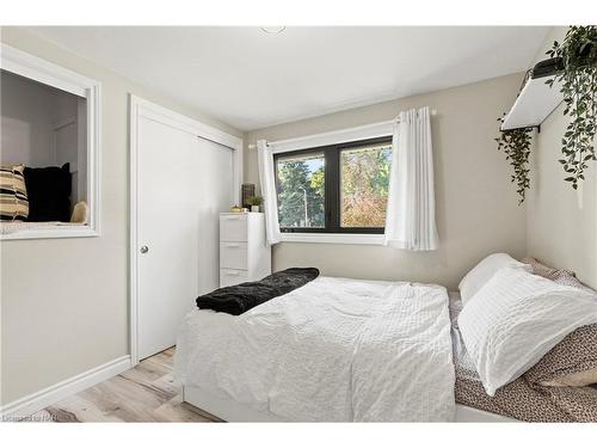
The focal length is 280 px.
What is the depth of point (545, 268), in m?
1.551
